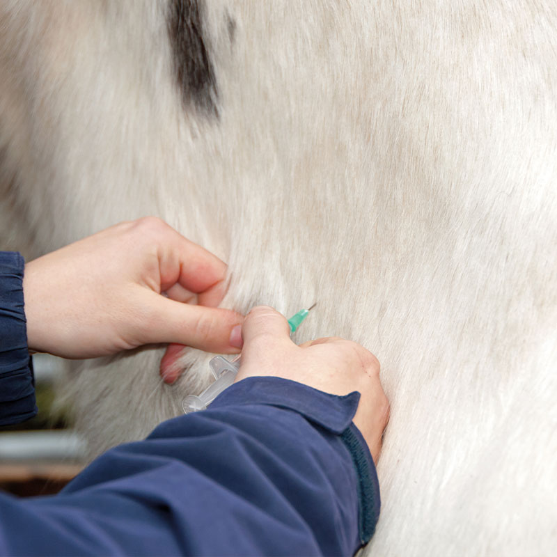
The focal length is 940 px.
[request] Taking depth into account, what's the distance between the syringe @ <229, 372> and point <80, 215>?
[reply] 0.185 m
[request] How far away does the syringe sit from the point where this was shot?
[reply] 0.640 m
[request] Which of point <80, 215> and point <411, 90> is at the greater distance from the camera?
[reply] Point <80, 215>
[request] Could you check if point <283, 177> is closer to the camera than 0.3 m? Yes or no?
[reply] No
